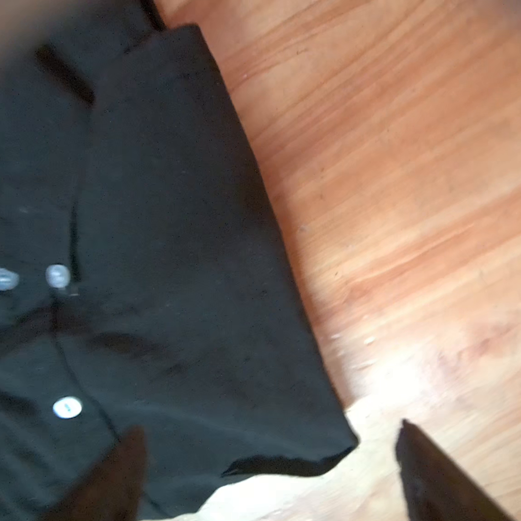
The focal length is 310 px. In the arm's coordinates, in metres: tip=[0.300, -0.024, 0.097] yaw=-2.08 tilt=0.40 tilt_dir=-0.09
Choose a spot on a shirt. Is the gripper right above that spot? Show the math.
Shirt: pixel (152, 238)
Spot straight below the gripper: (299, 352)
Offset right in the image ~ -0.080 m
Offset up in the image ~ 0.059 m
Image right, in the arm's axes = (cos(yaw), sin(yaw)) = (cos(-2.08), sin(-2.08)) = (-0.487, -0.873)
Image up, in the arm's axes = (-sin(yaw), cos(yaw)) = (0.873, -0.487)
Move = offset right * image right + offset up * image up = -0.080 * (-0.487, -0.873) + 0.059 * (0.873, -0.487) = (0.090, 0.041) m
Goal = tip + move = (0.300, -0.024) + (0.090, 0.041) = (0.390, 0.017) m
Length of the move = sqrt(0.090**2 + 0.041**2) = 0.099 m
Lined up (within 0.02 m)? 0.099 >= 0.02, so no
